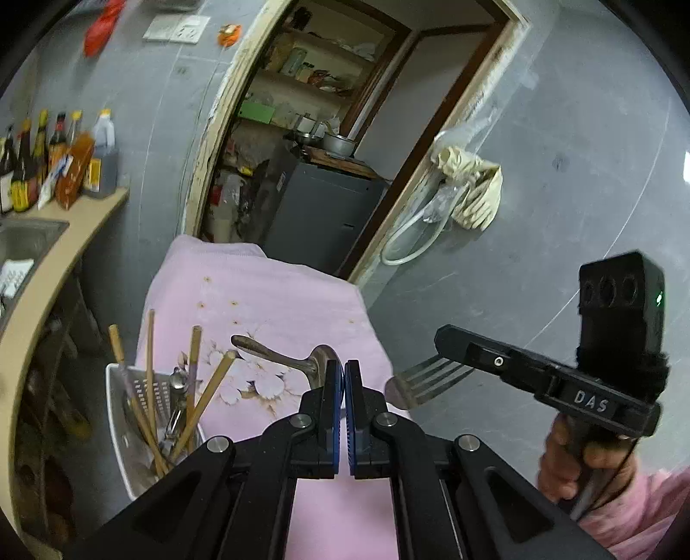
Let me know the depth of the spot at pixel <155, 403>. around 20.0 centimetres
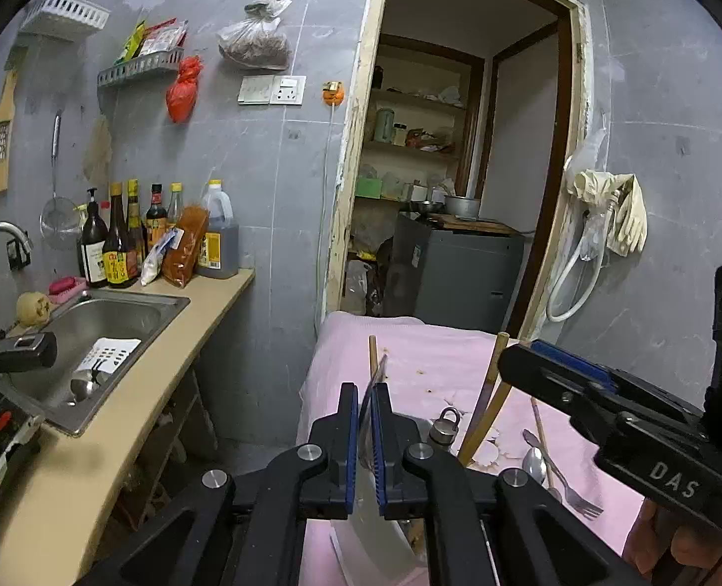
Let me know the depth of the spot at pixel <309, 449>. around 7.6 centimetres
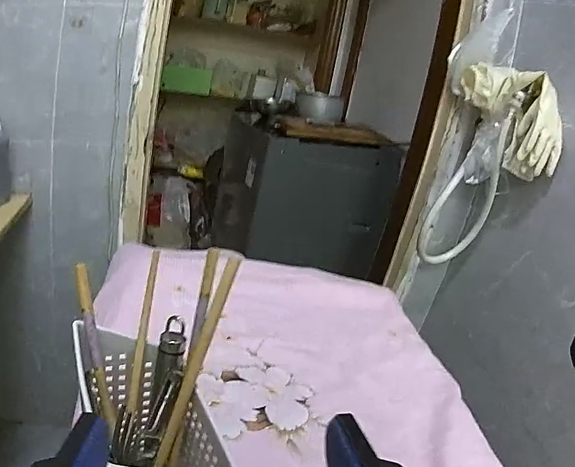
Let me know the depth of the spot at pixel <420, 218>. around 107.3 centimetres
